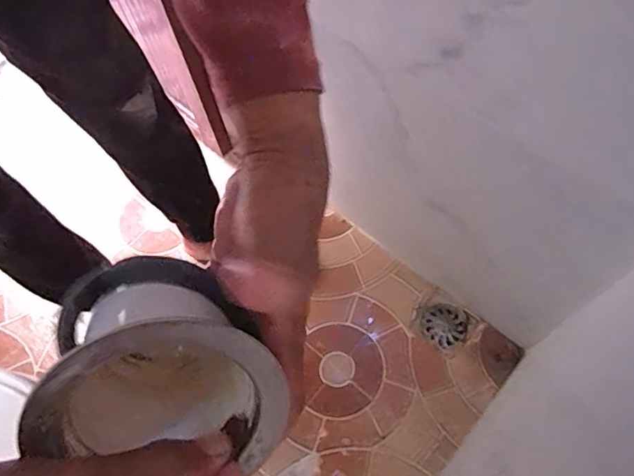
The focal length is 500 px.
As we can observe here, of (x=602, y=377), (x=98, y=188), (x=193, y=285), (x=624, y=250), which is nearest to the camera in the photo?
(x=193, y=285)

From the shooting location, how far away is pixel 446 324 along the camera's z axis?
3.061 feet

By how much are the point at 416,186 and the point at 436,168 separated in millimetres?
61

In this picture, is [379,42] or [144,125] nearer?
[379,42]

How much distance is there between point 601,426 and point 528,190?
35.4 cm

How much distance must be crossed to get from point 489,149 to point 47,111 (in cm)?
112.9

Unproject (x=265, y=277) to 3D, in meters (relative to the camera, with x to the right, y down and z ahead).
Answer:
(-0.025, 0.019, 0.247)

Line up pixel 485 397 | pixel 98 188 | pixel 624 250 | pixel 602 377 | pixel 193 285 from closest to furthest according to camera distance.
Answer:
pixel 193 285 → pixel 624 250 → pixel 602 377 → pixel 485 397 → pixel 98 188

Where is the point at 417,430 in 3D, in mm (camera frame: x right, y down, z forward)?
(175, 333, 865)

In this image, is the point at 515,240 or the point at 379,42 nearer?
the point at 379,42

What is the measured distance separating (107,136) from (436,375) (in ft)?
2.192

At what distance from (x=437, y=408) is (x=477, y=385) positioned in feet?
0.270

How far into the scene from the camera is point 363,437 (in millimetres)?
882

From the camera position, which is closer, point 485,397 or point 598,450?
point 598,450

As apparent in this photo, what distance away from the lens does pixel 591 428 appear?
69.8 cm

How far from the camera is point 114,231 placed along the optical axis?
4.451 ft

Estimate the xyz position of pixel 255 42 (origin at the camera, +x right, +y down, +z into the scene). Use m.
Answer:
(-0.033, -0.106, 0.274)

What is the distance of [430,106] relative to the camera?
0.597m

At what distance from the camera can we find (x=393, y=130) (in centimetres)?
66.9

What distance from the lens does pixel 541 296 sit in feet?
2.329

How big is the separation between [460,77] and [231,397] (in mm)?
427

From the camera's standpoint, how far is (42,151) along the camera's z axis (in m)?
1.270

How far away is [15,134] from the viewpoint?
1.225 m
